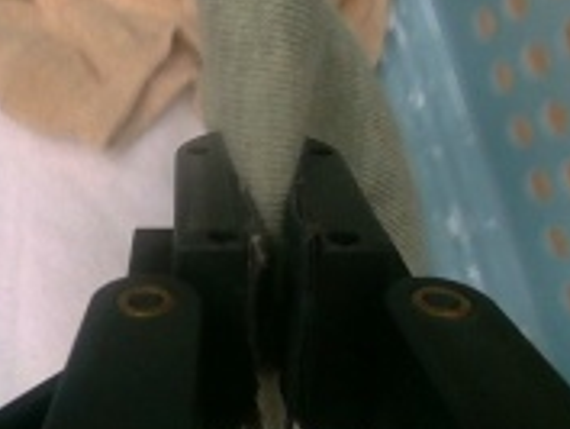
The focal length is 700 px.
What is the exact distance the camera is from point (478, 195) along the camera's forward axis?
21.0 cm

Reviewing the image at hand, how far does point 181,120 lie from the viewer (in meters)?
0.180

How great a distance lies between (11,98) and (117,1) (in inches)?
1.63

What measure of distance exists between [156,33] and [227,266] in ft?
0.365

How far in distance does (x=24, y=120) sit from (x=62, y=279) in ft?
0.132

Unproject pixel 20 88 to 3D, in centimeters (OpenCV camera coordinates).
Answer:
(-6.6, -3.1, 16.6)

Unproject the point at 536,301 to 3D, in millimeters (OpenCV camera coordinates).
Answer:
(68, 23, 207)

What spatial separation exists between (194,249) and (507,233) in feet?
0.496

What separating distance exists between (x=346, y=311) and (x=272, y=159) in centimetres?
2.6

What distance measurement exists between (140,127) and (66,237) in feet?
0.107

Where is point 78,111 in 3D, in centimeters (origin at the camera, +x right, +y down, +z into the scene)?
(-5.0, -2.5, 16.4)

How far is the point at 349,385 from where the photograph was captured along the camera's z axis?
0.262 feet

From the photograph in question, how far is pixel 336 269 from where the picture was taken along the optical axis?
79 millimetres

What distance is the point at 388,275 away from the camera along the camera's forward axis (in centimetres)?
7.9

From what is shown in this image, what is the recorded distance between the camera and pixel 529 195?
0.197m

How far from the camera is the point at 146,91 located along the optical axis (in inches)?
6.77

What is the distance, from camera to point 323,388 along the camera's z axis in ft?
0.261

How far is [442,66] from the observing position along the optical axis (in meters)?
0.212
